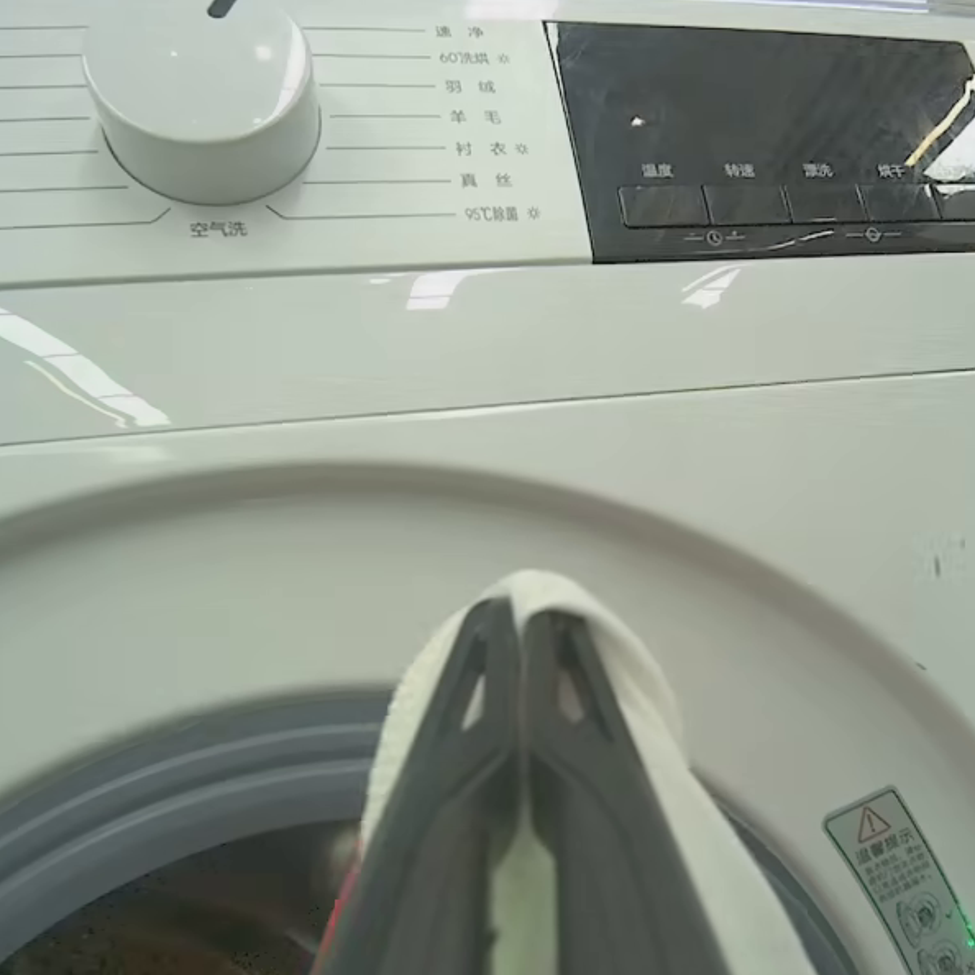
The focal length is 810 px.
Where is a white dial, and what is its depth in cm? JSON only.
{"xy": [197, 54], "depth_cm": 18.4}
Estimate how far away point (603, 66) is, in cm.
22.9
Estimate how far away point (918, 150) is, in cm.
25.3
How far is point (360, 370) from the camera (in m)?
0.19
